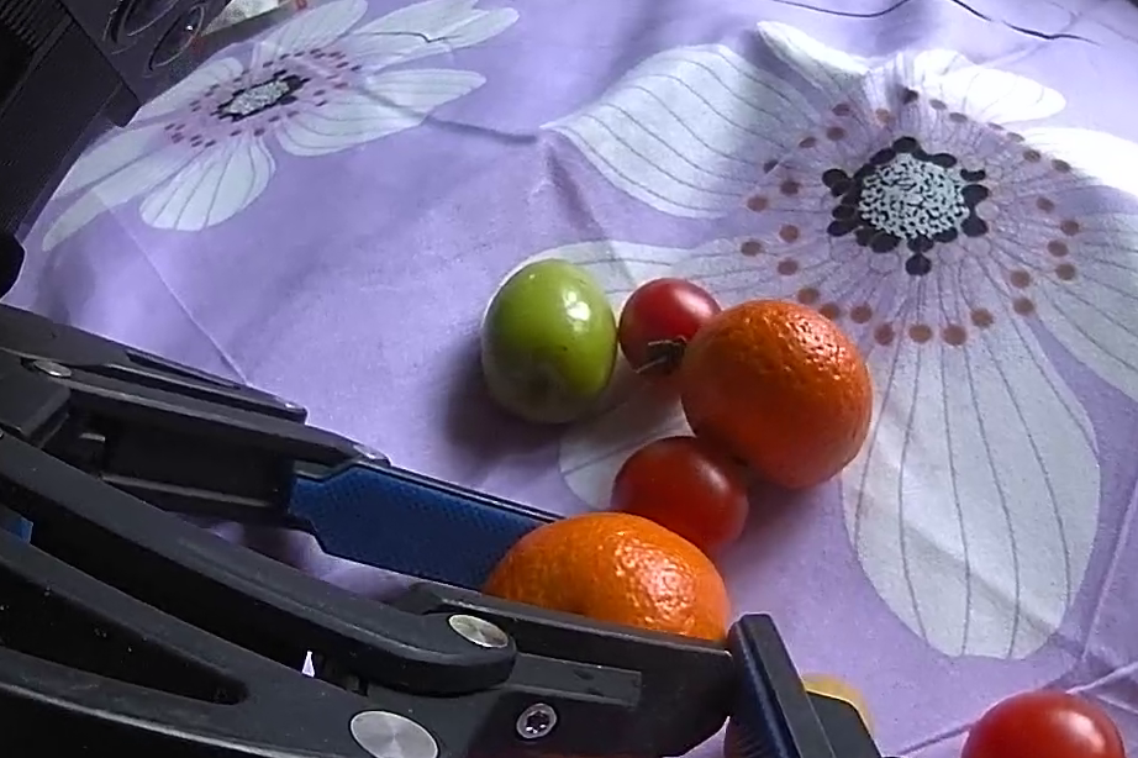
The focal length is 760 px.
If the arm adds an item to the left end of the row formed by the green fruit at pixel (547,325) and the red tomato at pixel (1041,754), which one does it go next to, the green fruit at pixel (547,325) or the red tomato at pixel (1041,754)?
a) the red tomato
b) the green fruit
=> b) the green fruit
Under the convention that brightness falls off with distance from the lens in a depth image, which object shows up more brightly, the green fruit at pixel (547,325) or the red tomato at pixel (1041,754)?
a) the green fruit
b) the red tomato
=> b) the red tomato
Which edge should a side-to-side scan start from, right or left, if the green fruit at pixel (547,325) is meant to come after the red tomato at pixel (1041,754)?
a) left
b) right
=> b) right
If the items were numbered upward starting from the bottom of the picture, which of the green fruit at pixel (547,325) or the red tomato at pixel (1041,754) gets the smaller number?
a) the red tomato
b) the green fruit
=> a) the red tomato
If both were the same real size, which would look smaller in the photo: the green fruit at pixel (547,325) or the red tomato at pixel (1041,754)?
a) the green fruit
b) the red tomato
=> a) the green fruit
